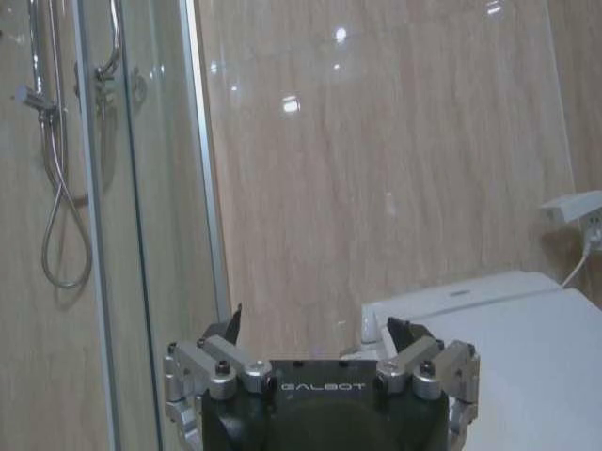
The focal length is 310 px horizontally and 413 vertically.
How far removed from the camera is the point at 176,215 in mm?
800

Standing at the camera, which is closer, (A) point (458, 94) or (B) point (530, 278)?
(B) point (530, 278)

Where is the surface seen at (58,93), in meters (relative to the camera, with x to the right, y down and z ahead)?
(-0.822, -0.342, 1.016)

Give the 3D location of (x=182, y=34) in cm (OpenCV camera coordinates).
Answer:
(-39.0, -46.8, 97.1)

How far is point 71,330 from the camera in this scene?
39.07 inches

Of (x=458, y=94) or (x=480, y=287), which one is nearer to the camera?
(x=480, y=287)

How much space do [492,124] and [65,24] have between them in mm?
1424

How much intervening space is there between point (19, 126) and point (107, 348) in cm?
98.8

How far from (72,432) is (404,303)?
3.450 ft

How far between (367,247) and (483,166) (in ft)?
1.307

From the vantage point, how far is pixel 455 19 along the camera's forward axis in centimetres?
97.7

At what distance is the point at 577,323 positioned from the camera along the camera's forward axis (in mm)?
522

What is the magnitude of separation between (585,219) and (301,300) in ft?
2.599

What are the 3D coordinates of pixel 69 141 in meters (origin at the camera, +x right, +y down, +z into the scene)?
(-0.817, -0.231, 1.055)

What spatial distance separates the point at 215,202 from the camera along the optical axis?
37.65 inches

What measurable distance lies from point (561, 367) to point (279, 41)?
951 millimetres

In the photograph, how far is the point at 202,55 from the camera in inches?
39.46

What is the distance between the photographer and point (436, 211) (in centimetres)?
92.4

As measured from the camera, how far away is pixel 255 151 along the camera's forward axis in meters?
0.977

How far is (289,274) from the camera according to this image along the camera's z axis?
931mm

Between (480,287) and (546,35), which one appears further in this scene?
(546,35)
